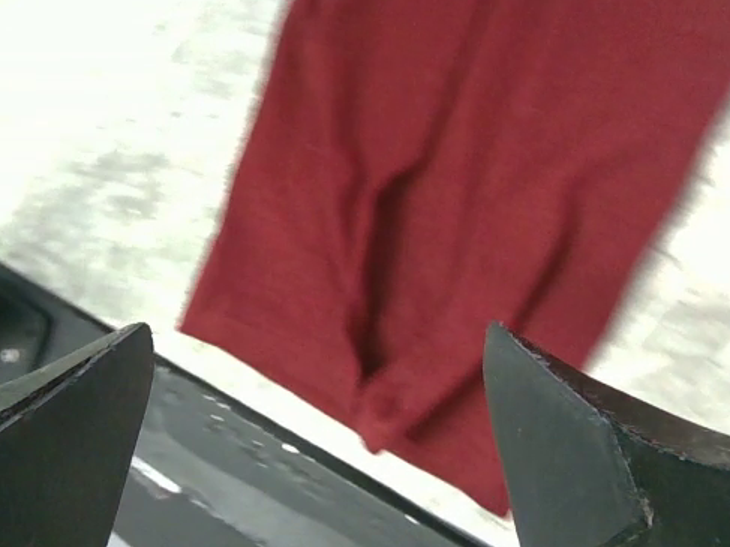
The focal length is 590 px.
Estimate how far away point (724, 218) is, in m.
0.254
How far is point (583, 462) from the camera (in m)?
0.088
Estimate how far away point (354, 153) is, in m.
0.325
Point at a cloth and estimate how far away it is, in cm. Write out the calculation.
Location: (498, 84)
Edges: (282, 29), (661, 219)
Apparent span = sqrt((661 - 282)^2 + (219 - 29)^2) = 424 px
Physical span ≈ 23.0 cm
Depth = focal length * physical span / apparent span = 590 * 23.0 / 424 = 32.0 cm
